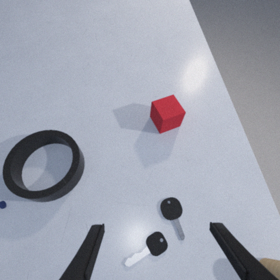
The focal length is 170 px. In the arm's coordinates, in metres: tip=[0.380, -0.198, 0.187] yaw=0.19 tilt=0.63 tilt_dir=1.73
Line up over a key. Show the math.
Key: at (150, 248)
Going straight down, the gripper lands at: (146, 230)
Gap right in the picture ≈ 0.003 m
Gap up in the picture ≈ -0.019 m
Picture right, in the arm's axes = (cos(yaw), sin(yaw)) = (cos(0.19), sin(0.19)) = (0.982, 0.189)
Picture up, in the arm's axes = (-sin(yaw), cos(yaw)) = (-0.189, 0.982)
Move = gap right × picture right + gap up × picture up = 0.003 × (0.982, 0.189) + (-0.019) × (-0.189, 0.982) = (0.007, -0.018) m
Target = tip + move = (0.380, -0.198) + (0.007, -0.018) = (0.387, -0.216) m
Distance to move = √(0.007² + (-0.018)²) = 0.019 m
Lined up already (within 0.02 m)? 0.019 < 0.02, so yes
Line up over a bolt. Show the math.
Bolt: at (0, 206)
Going straight down, the gripper lands at: (146, 230)
Gap right in the picture ≈ -0.177 m
Gap up in the picture ≈ 0.028 m
Picture right, in the arm's axes = (cos(yaw), sin(yaw)) = (cos(0.19), sin(0.19)) = (0.982, 0.189)
Picture up, in the arm's axes = (-sin(yaw), cos(yaw)) = (-0.189, 0.982)
Move = gap right × picture right + gap up × picture up = -0.177 × (0.982, 0.189) + 0.028 × (-0.189, 0.982) = (-0.179, -0.006) m
Target = tip + move = (0.380, -0.198) + (-0.179, -0.006) = (0.201, -0.204) m
Distance to move = √((-0.179)² + (-0.006)²) = 0.179 m
Lined up already (within 0.02 m)? 0.179 ≥ 0.02, so no
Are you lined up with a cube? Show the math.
Cube: at (166, 113)
Going straight down, the gripper lands at: (146, 230)
Gap right in the picture ≈ 0.030 m
Gap up in the picture ≈ 0.147 m
Picture right, in the arm's axes = (cos(yaw), sin(yaw)) = (cos(0.19), sin(0.19)) = (0.982, 0.189)
Picture up, in the arm's axes = (-sin(yaw), cos(yaw)) = (-0.189, 0.982)
Move = gap right × picture right + gap up × picture up = 0.030 × (0.982, 0.189) + 0.147 × (-0.189, 0.982) = (0.002, 0.150) m
Target = tip + move = (0.380, -0.198) + (0.002, 0.150) = (0.382, -0.048) m
Distance to move = √(0.002² + 0.150²) = 0.150 m
Lined up (within 0.02 m)? 0.150 ≥ 0.02, so no
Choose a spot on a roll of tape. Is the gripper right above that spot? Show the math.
Roll of tape: at (24, 153)
Going straight down, the gripper lands at: (146, 230)
Gap right in the picture ≈ -0.168 m
Gap up in the picture ≈ 0.096 m
Picture right, in the arm's axes = (cos(yaw), sin(yaw)) = (cos(0.19), sin(0.19)) = (0.982, 0.189)
Picture up, in the arm's axes = (-sin(yaw), cos(yaw)) = (-0.189, 0.982)
Move = gap right × picture right + gap up × picture up = -0.168 × (0.982, 0.189) + 0.096 × (-0.189, 0.982) = (-0.183, 0.063) m
Target = tip + move = (0.380, -0.198) + (-0.183, 0.063) = (0.197, -0.135) m
Distance to move = √((-0.183)² + 0.063²) = 0.194 m
Lined up (within 0.02 m)? 0.194 ≥ 0.02, so no
